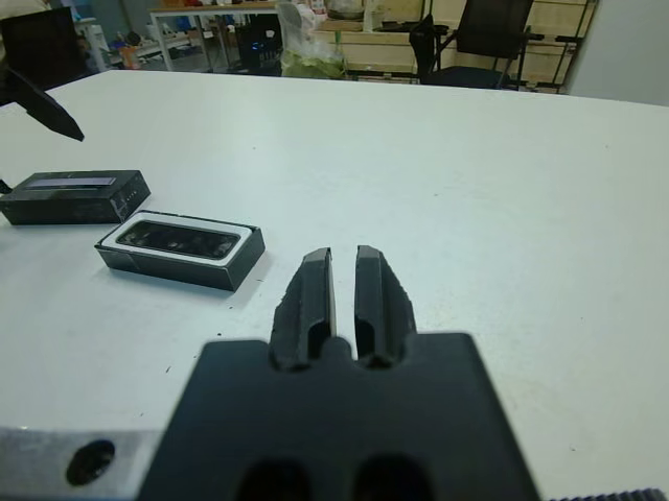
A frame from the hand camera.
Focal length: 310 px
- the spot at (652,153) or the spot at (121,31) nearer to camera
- the spot at (652,153)
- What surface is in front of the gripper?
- It is a large white tabletop with a few small marks on it.
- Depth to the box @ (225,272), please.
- 20.1 centimetres
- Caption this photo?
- A black gripper points across a white table with two dark boxes on the left.
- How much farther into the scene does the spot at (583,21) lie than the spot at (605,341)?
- 162.3 centimetres
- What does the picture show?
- A two-fingered black gripper reaches over a mostly empty white table with two dark rectangular boxes, while chairs and a cluttered room are visible behind it.
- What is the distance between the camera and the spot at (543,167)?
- 33.7 centimetres
